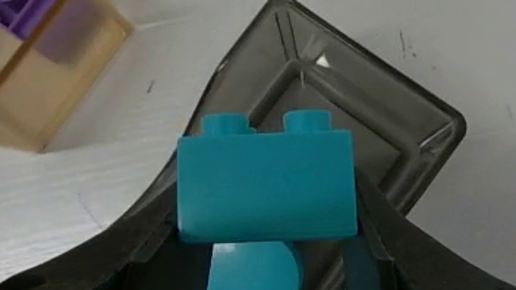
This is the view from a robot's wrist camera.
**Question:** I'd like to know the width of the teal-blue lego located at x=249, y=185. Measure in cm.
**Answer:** 1.9 centimetres

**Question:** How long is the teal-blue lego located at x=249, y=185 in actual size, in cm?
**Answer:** 3.2 centimetres

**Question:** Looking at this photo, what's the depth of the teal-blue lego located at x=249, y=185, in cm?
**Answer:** 10.2 centimetres

